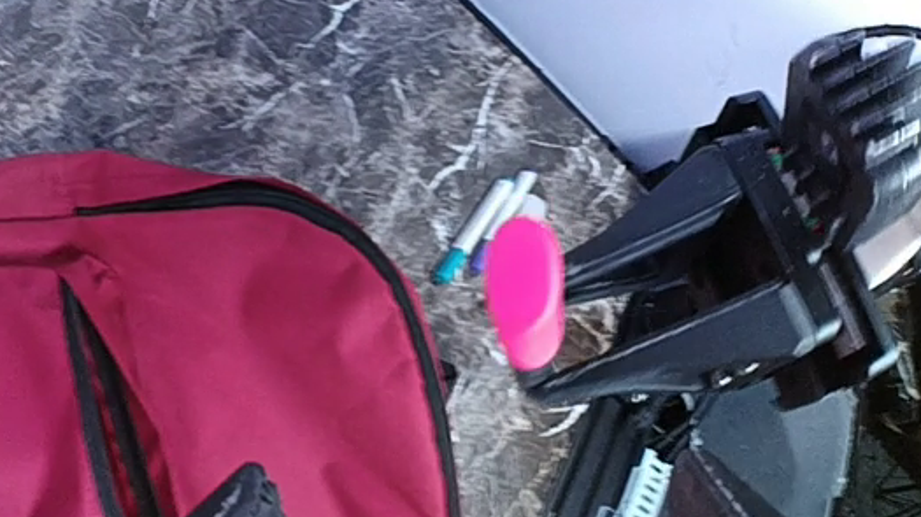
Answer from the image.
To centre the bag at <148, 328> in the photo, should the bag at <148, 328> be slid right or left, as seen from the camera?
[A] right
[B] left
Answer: A
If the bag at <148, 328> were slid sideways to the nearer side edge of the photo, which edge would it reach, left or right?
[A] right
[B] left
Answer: B
